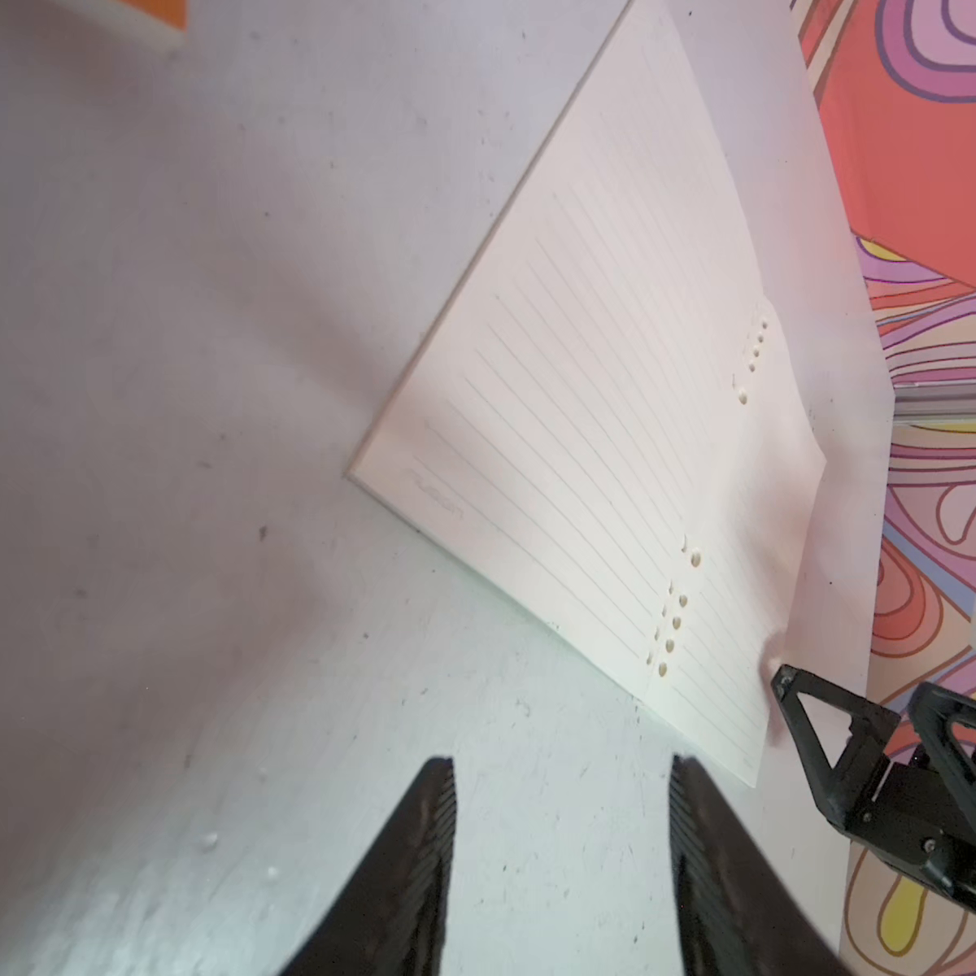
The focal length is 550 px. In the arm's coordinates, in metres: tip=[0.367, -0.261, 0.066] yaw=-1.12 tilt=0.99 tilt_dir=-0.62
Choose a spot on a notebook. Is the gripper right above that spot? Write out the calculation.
Notebook: at (590, 442)
Going straight down, the gripper lands at: (389, 710)
Offset right in the image ≈ 0.074 m
Offset up in the image ≈ 0.057 m
Image right, in the arm's axes = (cos(yaw), sin(yaw)) = (cos(-1.12), sin(-1.12)) = (0.436, -0.900)
Image up, in the arm's axes = (-sin(yaw), cos(yaw)) = (0.900, 0.436)
Move = offset right × image right + offset up × image up = 0.074 × (0.436, -0.900) + 0.057 × (0.900, 0.436) = (0.084, -0.042) m
New position = tip + move = (0.367, -0.261) + (0.084, -0.042) = (0.451, -0.303) m
Distance to move = √(0.084² + (-0.042)²) = 0.094 m
Lined up (within 0.02 m)? 0.094 ≥ 0.02, so no
